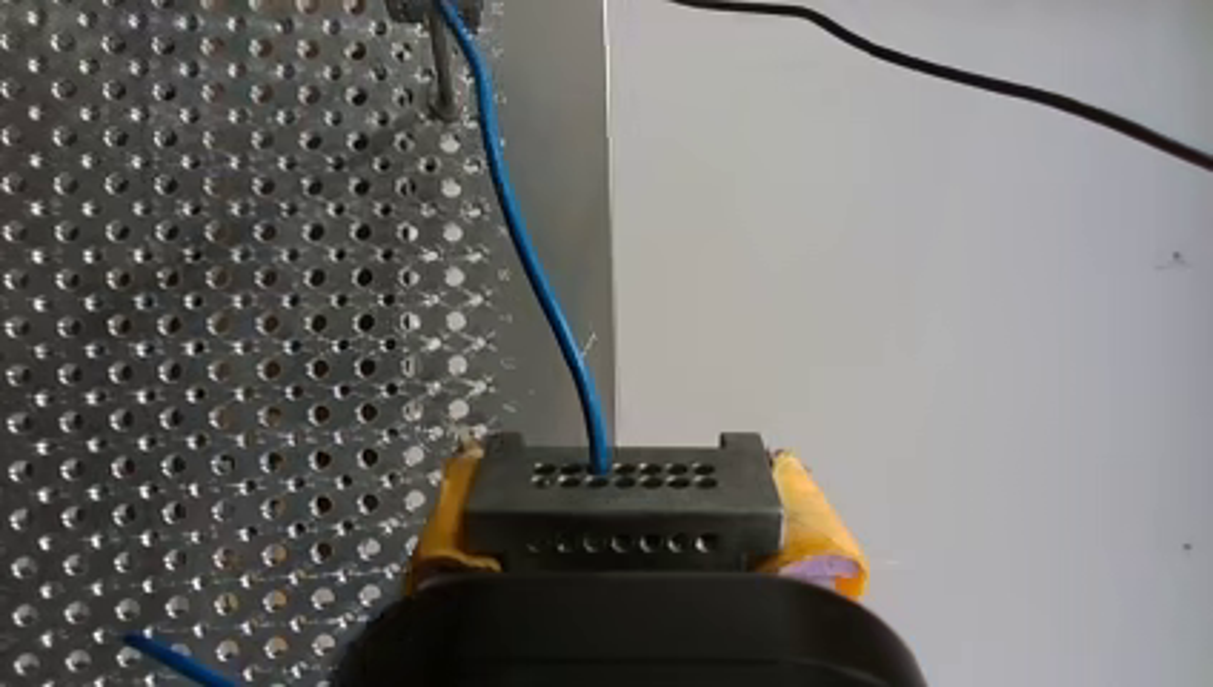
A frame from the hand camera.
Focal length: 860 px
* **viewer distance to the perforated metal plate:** 0.376 metres
